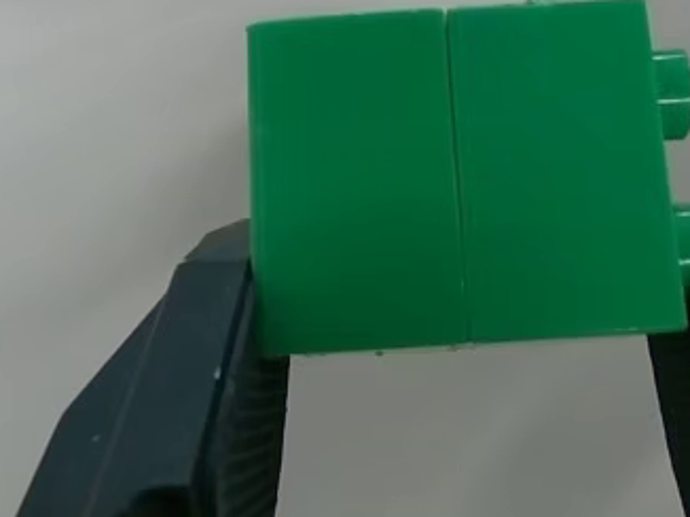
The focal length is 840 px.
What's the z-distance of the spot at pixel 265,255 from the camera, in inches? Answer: 3.1 inches
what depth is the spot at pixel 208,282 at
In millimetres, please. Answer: 78 millimetres
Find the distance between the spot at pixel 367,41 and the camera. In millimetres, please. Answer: 81 millimetres
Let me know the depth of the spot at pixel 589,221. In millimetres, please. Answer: 76 millimetres
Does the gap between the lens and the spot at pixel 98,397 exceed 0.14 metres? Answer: no
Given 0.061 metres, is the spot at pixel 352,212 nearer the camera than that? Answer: no
